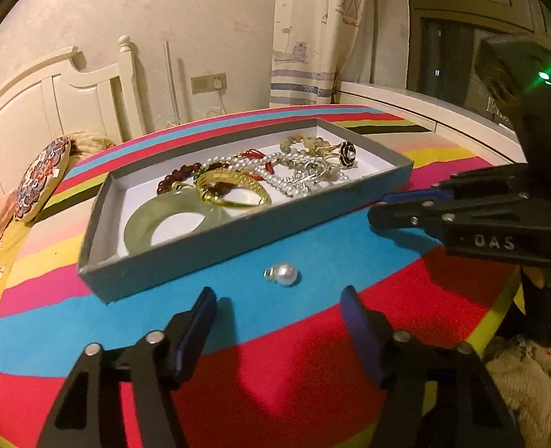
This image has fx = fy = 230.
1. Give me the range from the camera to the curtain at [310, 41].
70.9 cm.
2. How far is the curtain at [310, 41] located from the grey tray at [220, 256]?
Looks like 95.2 cm.
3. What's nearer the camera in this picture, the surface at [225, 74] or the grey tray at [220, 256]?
The grey tray at [220, 256] is closer to the camera.
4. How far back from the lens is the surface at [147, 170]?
24.2 cm, roughly.
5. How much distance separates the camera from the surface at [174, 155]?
The camera is 25.0 cm from the surface at [174, 155].
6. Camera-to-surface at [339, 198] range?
Depth: 16.6 cm.
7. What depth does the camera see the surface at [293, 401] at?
Around 8.2 cm.
